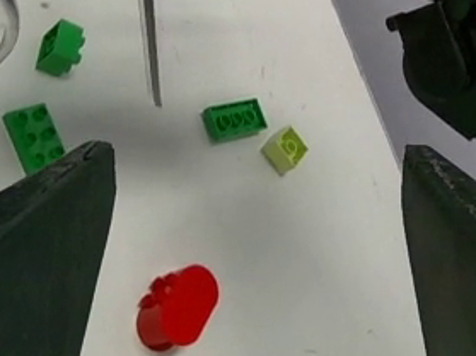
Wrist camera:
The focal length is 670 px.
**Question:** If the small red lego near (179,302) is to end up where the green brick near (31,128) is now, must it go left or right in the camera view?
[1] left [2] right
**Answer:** [1] left

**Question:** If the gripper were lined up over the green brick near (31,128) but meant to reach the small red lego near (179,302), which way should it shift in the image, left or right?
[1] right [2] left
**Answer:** [1] right

